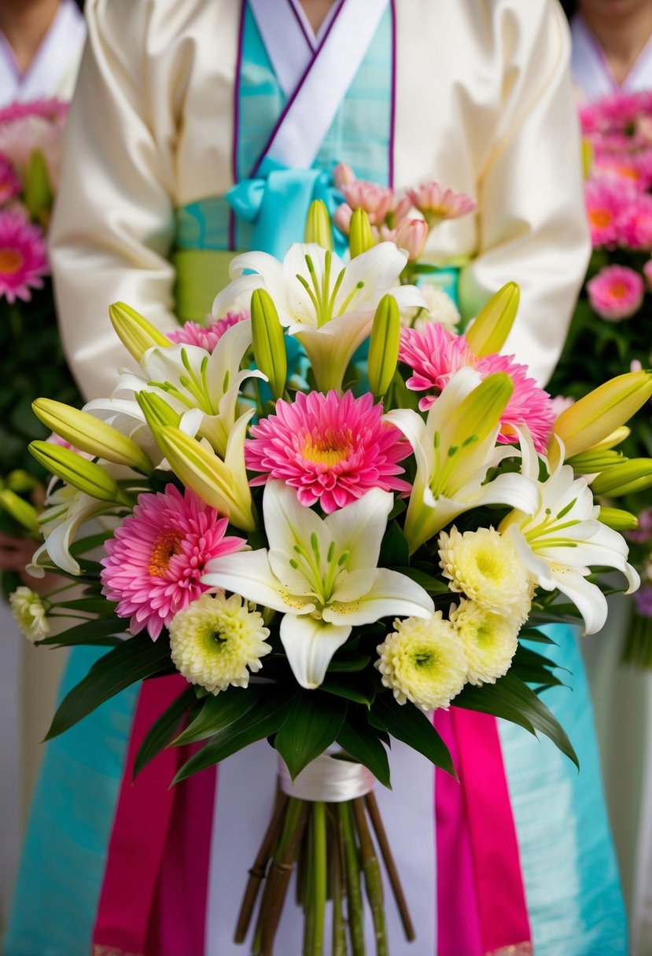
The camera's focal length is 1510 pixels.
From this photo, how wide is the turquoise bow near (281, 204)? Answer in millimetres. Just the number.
95

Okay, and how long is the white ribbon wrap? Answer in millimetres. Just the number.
71

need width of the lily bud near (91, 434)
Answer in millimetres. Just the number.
24

